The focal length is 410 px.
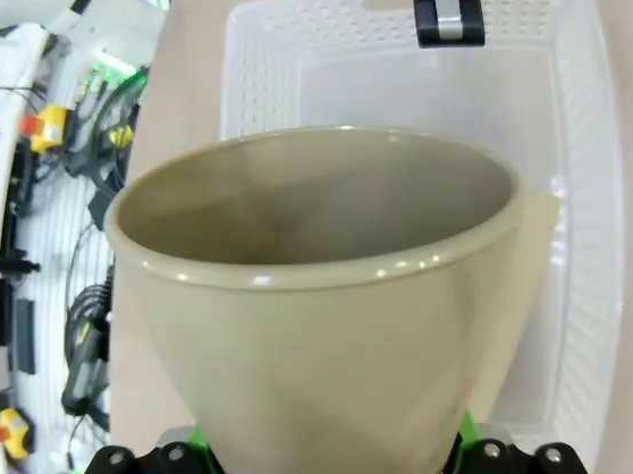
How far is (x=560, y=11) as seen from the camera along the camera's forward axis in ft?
0.632

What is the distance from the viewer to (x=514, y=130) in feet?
0.852

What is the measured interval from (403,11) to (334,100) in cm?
9.2

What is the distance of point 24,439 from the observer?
24.41 inches

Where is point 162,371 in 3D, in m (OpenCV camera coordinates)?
(-0.141, 0.120, 0.345)

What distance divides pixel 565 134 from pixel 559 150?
0.013m

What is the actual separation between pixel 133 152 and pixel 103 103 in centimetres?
28.1

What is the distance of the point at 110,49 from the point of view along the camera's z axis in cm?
53.1

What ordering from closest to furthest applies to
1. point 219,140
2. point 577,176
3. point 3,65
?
point 577,176, point 219,140, point 3,65

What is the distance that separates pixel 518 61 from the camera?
26.3cm

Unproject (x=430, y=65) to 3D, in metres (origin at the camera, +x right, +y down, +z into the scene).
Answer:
(0.085, -0.132, 0.288)

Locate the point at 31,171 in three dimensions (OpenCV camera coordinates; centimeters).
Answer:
(-53.6, -13.1, 64.1)

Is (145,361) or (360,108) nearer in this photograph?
(360,108)

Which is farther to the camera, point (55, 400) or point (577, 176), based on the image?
point (55, 400)

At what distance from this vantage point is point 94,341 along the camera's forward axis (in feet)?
1.719

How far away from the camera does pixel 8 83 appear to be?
74.2 centimetres

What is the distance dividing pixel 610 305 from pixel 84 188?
728 mm

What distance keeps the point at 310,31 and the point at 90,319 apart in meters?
0.494

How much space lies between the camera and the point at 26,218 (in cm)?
70.0

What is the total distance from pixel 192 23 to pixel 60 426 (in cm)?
70.7

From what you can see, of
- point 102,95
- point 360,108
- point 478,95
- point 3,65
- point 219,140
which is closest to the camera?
point 478,95

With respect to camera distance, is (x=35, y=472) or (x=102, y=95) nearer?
(x=102, y=95)

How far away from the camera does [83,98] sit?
59.1 centimetres
